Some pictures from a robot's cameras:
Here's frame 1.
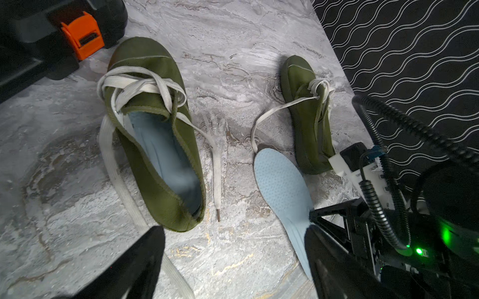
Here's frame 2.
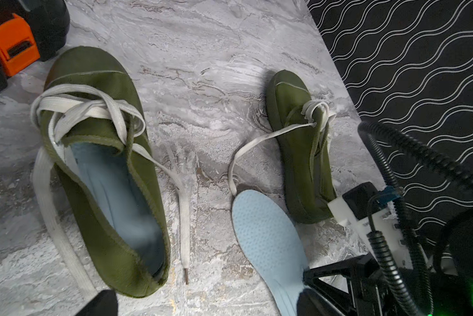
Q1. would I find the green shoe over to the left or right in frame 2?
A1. left

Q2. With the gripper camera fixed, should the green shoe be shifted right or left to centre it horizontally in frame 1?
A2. right

